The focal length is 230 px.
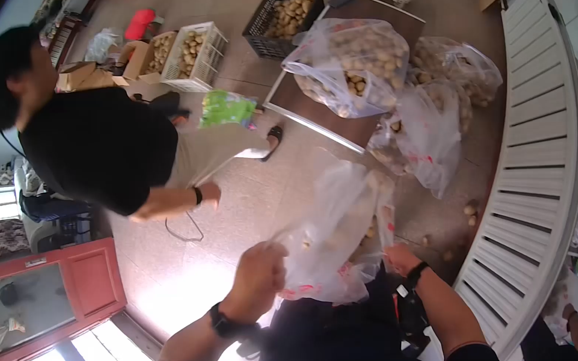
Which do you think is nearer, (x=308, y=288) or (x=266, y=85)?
(x=308, y=288)

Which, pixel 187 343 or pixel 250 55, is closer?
pixel 187 343

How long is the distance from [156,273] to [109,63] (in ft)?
7.191

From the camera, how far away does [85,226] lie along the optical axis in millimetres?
1722

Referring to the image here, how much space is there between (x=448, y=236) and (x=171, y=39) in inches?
98.10

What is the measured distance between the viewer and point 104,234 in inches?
75.57

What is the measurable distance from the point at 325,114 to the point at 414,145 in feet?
1.480

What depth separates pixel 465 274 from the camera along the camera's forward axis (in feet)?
3.094

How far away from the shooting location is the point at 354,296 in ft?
1.708

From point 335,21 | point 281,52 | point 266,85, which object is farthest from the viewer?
point 266,85

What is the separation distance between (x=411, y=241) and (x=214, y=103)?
1.471 m

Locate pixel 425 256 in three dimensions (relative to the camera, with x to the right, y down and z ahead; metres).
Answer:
(0.879, 0.479, 1.221)

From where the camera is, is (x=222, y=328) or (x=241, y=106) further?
(x=241, y=106)

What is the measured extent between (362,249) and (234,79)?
1.388 m

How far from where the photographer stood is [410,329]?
3.256 ft

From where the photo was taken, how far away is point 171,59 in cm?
137.8

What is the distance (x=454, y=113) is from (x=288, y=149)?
1021 millimetres

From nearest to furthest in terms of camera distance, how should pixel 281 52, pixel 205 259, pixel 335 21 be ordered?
pixel 335 21 < pixel 281 52 < pixel 205 259

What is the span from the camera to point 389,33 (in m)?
0.936

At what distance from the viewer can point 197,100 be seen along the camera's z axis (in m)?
1.428

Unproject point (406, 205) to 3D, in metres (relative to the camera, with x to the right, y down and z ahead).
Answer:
(0.721, 0.146, 1.264)

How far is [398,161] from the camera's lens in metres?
1.200

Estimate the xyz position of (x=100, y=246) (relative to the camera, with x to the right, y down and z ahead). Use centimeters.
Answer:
(-219.2, 71.1, 188.5)
